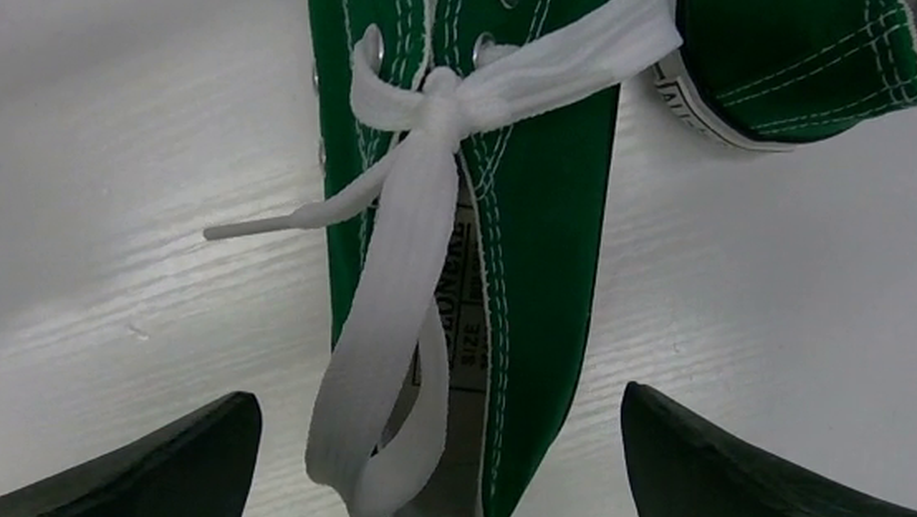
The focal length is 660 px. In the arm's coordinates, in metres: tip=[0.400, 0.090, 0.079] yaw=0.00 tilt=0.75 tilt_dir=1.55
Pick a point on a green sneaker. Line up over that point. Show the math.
Green sneaker: at (820, 24)
Spot straight below the gripper: (438, 404)
Error right in the image ≈ 0.074 m
Error up in the image ≈ 0.078 m
Image right, in the arm's axes = (cos(yaw), sin(yaw)) = (cos(0.00), sin(0.00)) = (1.000, 0.000)
Image up, in the arm's axes = (-sin(yaw), cos(yaw)) = (0.000, 1.000)
Move = error right × image right + error up × image up = 0.074 × (1.000, 0.000) + 0.078 × (0.000, 1.000) = (0.074, 0.078) m
New position = tip + move = (0.400, 0.090) + (0.074, 0.078) = (0.474, 0.168) m
Distance to move = √(0.074² + 0.078²) = 0.108 m
Already lined up (within 0.02 m)? 0.108 ≥ 0.02, so no
